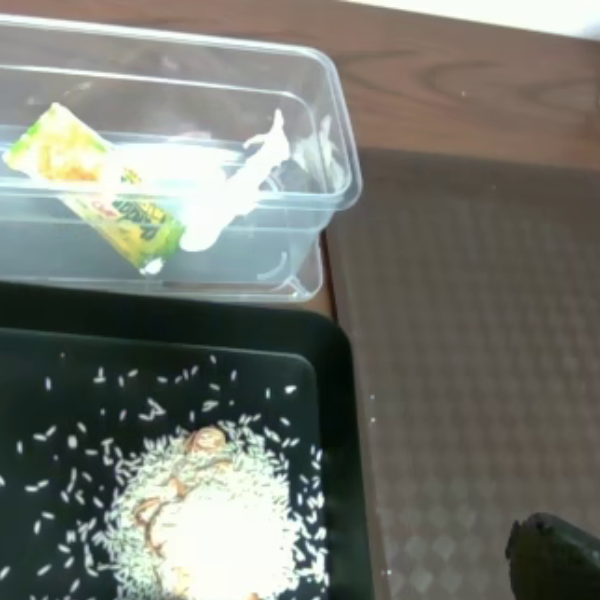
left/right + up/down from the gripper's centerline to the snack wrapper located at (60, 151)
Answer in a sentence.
Before approaching the snack wrapper, the arm must first move 117 mm to the left and 4 mm up.
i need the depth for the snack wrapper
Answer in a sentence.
The estimated depth of the snack wrapper from the camera is 414 mm.
